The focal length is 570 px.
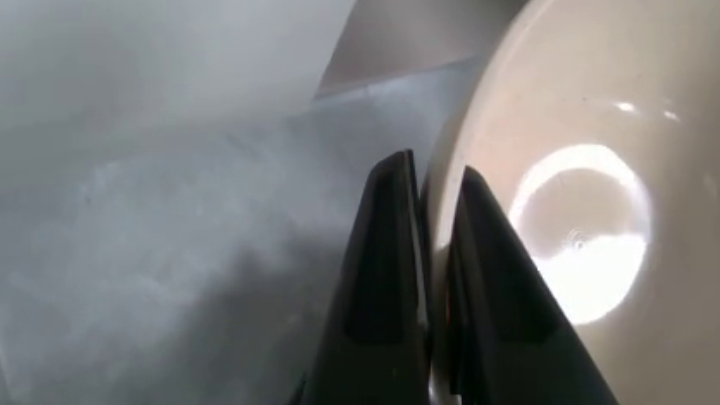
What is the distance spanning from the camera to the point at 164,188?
76.9cm

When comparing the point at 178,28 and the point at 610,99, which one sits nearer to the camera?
the point at 610,99

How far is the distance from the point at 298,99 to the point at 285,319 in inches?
12.34

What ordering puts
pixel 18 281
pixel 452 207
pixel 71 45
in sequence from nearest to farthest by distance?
pixel 452 207 < pixel 71 45 < pixel 18 281

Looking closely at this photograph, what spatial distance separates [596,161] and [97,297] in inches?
28.04

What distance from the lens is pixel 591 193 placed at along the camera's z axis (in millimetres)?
165

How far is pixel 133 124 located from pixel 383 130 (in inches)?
15.86

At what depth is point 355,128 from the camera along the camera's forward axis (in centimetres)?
84.7

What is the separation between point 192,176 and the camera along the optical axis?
2.559ft

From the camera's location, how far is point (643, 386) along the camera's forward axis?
15.7cm

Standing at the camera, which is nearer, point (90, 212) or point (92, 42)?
point (92, 42)

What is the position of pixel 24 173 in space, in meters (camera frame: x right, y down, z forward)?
(-0.342, -0.030, 0.582)

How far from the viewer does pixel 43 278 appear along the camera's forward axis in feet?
2.359

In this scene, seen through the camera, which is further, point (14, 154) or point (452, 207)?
point (14, 154)

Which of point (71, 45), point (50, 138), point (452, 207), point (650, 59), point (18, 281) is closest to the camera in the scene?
point (452, 207)

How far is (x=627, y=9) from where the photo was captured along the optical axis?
13.0 centimetres

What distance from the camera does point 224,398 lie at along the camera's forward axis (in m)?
0.757

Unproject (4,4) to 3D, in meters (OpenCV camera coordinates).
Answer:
(-0.183, -0.102, 0.292)

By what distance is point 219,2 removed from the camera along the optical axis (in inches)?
14.41

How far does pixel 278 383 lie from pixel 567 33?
72.7cm

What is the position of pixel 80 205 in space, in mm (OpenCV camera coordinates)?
(-363, 4, 739)

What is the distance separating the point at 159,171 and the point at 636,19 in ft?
2.366

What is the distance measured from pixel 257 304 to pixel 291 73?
1.164 feet
